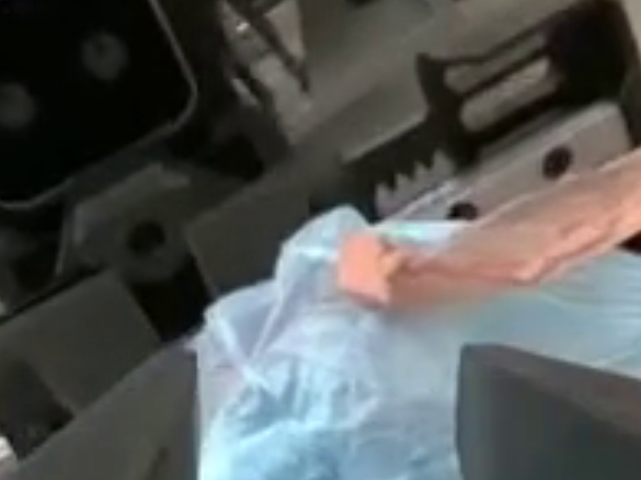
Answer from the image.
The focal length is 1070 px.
how far apart the surface at column 195, row 438 and the surface at column 636, row 409
(Unit: metres)
0.039
how far apart the surface at column 110, row 231 and the surface at column 507, row 116
(Unit: metres)
0.074
how far apart the surface at column 103, row 281 and the surface at column 248, row 297
(Unit: metres)
0.027
The surface at column 248, row 297 vs the surface at column 494, row 363, which is nearer the lens?
surface at column 494, row 363
From the camera, how far is the surface at column 110, row 231? (Unit: metres)
0.179
Of the two, the surface at column 103, row 281 and the surface at column 195, row 438, which is closest to the camera?
surface at column 195, row 438
Estimate depth: the surface at column 507, row 116. (Unit: metres)
0.194
